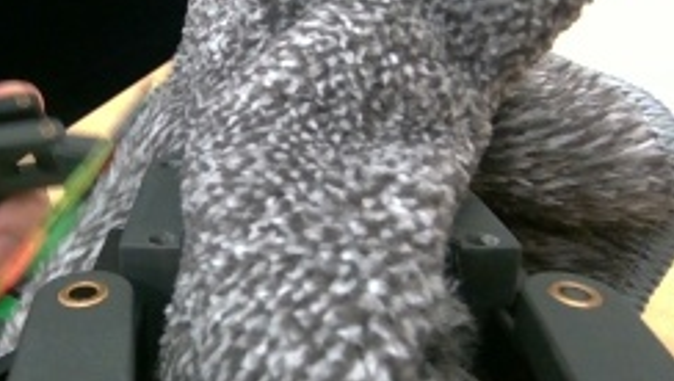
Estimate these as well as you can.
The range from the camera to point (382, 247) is 6 centimeters.
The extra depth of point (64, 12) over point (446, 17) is 85 centimeters.
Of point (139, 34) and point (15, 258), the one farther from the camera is point (139, 34).
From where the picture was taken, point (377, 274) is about 6 centimeters away.
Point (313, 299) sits 6 centimeters from the camera.
